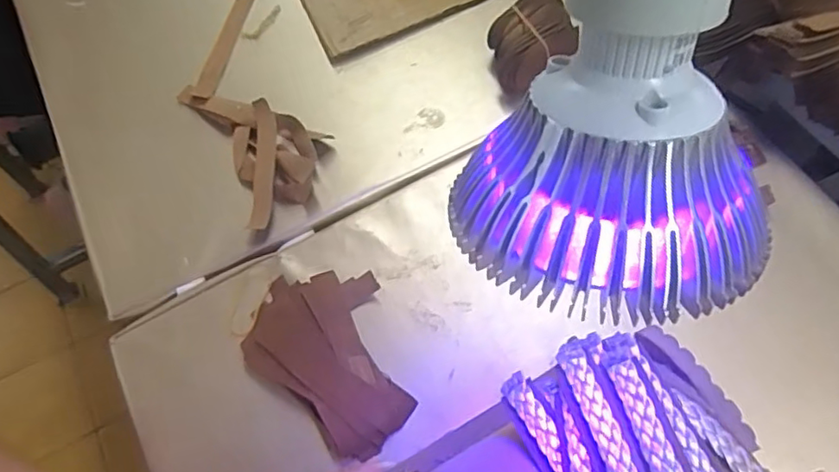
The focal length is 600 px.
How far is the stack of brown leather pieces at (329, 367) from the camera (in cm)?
42.7
